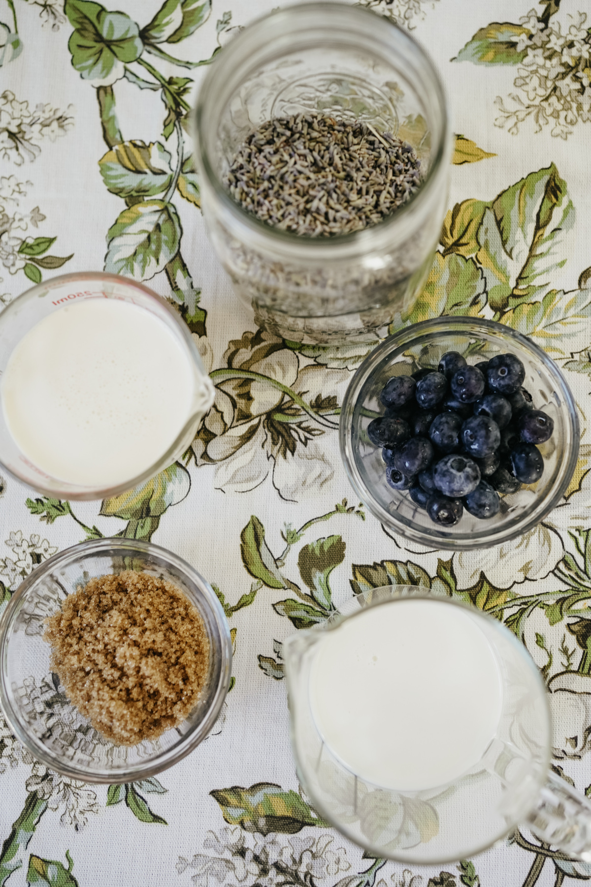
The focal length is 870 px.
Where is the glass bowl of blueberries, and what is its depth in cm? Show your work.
Position in the image: (459, 434)
Edge pixels: (342, 409), (576, 459)
Size in the image = sqrt((576 - 342)^2 + (459 - 409)^2) = 239 px
Actual size: about 10.3 cm
Depth = focal length * actual size / size in the image = 870 * 10.3 / 239 = 37.5 cm
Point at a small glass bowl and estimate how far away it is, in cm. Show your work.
Position in the image: (474, 351)
Edge pixels: (351, 380), (568, 484)
Size in the image = sqrt((568 - 351)^2 + (484 - 380)^2) = 241 px
Actual size: about 10.7 cm
Depth = focal length * actual size / size in the image = 870 * 10.7 / 241 = 38.6 cm
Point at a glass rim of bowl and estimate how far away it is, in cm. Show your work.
Position in the image: (438, 534)
Edge pixels: (424, 321), (483, 546)
Size in the image = sqrt((483 - 424)^2 + (546 - 321)^2) = 233 px
Actual size: about 10.2 cm
Depth = focal length * actual size / size in the image = 870 * 10.2 / 233 = 38.1 cm
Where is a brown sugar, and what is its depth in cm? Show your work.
Position in the image: (130, 654)
Edge pixels: (97, 577), (162, 732)
Size in the image = sqrt((162 - 97)^2 + (732 - 577)^2) = 168 px
Actual size: about 7.3 cm
Depth = focal length * actual size / size in the image = 870 * 7.3 / 168 = 37.8 cm
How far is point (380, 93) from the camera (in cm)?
36.7
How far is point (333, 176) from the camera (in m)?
0.347
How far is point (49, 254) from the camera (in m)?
0.417
